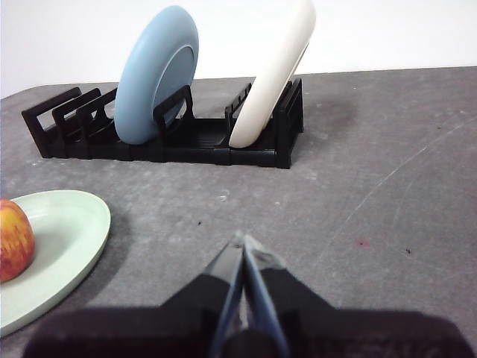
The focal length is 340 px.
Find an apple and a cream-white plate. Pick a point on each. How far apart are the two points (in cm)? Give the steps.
Apple: at (13, 241), depth ~ 29.3 cm
Cream-white plate: at (272, 70), depth ~ 33.9 cm
Offset across the image ~ 28.1 cm
Depth offset = 33.9 - 29.3 = 4.6 cm
Straight-line distance = sqrt(offset across the image**2 + depth offset**2) = sqrt(28.1**2 + 4.6**2) = 28.5 cm
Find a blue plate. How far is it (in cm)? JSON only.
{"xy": [154, 75], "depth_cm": 40.0}
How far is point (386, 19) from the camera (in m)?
0.661
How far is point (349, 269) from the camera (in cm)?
27.4
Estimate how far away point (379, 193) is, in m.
0.353
